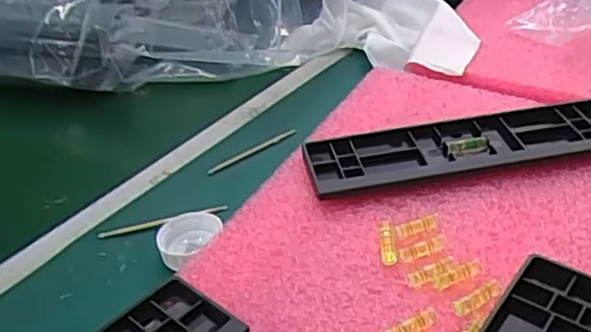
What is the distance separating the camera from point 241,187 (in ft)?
1.122

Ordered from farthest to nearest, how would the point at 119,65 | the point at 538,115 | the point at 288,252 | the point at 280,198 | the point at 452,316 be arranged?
the point at 119,65
the point at 538,115
the point at 280,198
the point at 288,252
the point at 452,316

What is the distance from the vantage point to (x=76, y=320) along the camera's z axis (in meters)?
0.272

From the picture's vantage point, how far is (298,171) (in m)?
0.312

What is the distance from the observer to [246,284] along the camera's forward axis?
0.839ft

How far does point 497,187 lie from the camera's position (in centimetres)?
29.5

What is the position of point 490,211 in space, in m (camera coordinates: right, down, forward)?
(0.087, 0.020, 0.283)

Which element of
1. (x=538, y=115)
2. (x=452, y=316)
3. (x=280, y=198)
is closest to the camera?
(x=452, y=316)

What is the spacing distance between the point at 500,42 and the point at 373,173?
0.548 feet

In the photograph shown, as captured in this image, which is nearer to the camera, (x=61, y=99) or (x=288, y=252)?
(x=288, y=252)

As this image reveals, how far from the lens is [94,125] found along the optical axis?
18.44 inches

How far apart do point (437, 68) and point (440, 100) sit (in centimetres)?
3.8

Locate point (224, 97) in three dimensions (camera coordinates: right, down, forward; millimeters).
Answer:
(-52, -50, 462)

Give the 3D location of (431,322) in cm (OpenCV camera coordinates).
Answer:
(4.9, 5.7, 23.0)

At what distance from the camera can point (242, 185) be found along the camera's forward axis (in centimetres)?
34.4

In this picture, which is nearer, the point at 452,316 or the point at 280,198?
the point at 452,316

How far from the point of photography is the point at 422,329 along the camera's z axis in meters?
0.230

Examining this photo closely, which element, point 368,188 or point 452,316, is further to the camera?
point 368,188

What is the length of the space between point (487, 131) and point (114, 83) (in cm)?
26.7

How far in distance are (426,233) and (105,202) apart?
0.573 feet

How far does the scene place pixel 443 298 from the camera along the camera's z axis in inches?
9.54

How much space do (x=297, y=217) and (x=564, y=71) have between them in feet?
0.661

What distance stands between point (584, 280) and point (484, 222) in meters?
0.051
